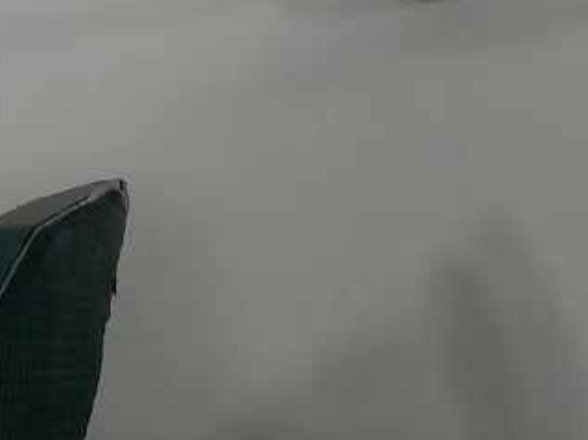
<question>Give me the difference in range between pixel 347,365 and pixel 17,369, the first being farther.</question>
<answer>5 cm.</answer>
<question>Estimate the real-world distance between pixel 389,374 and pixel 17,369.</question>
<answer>6 cm.</answer>
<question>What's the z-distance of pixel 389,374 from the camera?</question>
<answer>12 cm.</answer>
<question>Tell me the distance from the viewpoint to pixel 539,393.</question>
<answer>11 cm.</answer>
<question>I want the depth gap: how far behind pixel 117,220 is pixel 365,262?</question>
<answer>3 cm.</answer>
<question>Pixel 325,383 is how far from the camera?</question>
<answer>12 cm.</answer>
